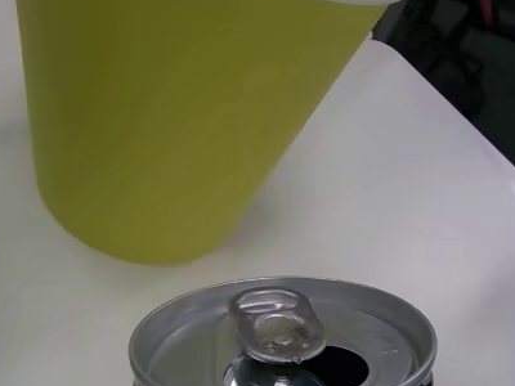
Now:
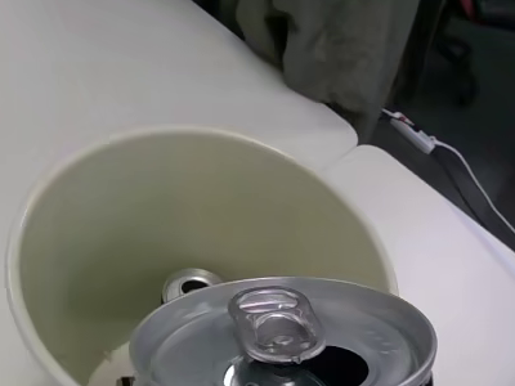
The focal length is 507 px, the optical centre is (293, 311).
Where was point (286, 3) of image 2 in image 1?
out of view
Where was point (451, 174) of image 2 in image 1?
hidden
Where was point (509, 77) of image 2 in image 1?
out of view
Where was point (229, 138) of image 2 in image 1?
out of view
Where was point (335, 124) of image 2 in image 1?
hidden
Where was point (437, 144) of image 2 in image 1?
hidden
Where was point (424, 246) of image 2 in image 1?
[429, 135]
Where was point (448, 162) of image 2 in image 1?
hidden
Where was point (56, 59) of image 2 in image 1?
out of view
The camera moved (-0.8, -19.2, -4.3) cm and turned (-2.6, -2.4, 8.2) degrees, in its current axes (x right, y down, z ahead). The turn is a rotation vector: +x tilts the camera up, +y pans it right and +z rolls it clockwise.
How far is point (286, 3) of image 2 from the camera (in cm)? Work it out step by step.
Same point in image 1: out of view, so can't triangulate
Depth by eye ≈ 68.1 cm
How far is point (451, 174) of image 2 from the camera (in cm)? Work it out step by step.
Same point in image 1: hidden, so can't triangulate
Depth by eye ≈ 218.9 cm
